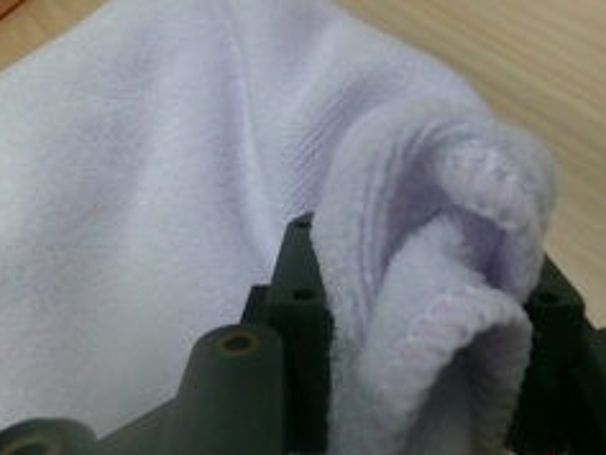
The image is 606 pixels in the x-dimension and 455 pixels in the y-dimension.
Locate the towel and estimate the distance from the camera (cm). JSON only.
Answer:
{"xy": [70, 254], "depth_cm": 17.7}

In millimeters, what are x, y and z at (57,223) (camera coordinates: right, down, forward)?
(-76, -1, 182)

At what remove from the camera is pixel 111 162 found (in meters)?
0.187

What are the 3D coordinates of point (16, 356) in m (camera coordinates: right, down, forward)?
(-0.082, 0.037, 0.167)

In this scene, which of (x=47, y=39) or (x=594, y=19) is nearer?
(x=594, y=19)

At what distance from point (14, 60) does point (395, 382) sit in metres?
0.332

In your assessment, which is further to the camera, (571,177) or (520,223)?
(571,177)

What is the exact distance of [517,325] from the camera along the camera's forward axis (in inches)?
2.72

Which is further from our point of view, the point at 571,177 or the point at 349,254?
the point at 571,177

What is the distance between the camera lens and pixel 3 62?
32.9cm

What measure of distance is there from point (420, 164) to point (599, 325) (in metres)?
0.094

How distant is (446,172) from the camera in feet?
0.257

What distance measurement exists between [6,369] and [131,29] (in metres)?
0.118

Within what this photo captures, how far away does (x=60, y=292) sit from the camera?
17.3 cm

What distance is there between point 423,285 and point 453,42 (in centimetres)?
16.4

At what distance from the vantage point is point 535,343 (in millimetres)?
75

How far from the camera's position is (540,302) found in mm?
75

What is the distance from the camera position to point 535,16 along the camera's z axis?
20.0 centimetres
